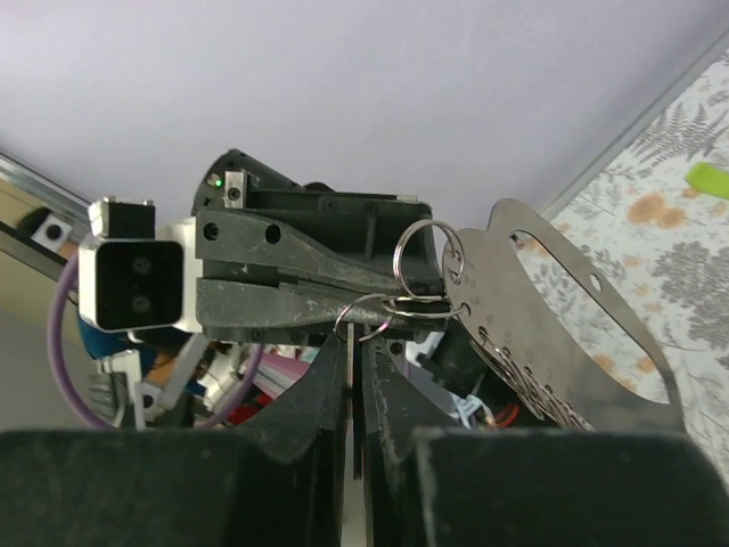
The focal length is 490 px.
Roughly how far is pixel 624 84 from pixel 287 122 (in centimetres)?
52.2

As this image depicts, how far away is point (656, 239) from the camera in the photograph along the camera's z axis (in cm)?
58.2

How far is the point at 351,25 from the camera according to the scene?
0.68m

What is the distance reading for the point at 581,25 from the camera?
0.71 metres

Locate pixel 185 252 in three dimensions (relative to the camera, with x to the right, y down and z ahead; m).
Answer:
(-0.087, -0.010, 0.238)

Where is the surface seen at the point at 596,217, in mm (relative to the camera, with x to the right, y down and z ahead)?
(317, -77, 678)

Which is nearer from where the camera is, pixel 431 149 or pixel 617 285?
pixel 617 285

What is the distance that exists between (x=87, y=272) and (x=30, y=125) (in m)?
0.62

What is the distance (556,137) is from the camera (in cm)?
79.5

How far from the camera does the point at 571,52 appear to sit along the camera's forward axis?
729mm

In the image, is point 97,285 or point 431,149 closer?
point 97,285

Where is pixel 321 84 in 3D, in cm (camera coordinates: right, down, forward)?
(-6.2, -27.1, 71.1)

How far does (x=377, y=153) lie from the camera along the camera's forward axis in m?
0.77

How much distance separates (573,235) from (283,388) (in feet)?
1.77

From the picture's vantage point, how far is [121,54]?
656mm

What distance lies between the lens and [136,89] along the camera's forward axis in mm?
682

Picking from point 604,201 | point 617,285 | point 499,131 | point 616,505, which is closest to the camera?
point 616,505

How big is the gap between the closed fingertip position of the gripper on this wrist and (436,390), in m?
0.63

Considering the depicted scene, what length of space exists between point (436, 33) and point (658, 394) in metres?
0.54

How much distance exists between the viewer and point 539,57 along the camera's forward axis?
0.73m

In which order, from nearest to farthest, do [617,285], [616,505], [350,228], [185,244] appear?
[616,505] < [350,228] < [185,244] < [617,285]

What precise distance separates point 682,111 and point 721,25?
163 mm

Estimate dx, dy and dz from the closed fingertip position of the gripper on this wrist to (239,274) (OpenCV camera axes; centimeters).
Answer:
(-5.0, -2.0, 5.7)

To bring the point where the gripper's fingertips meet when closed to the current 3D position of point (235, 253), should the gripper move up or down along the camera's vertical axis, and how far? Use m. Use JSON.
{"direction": "up", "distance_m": 0.028}

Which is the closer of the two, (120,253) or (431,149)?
(120,253)

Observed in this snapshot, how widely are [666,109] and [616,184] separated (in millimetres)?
123

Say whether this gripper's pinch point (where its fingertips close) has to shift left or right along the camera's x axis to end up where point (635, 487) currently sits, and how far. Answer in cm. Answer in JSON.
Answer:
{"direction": "right", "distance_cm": 2.0}
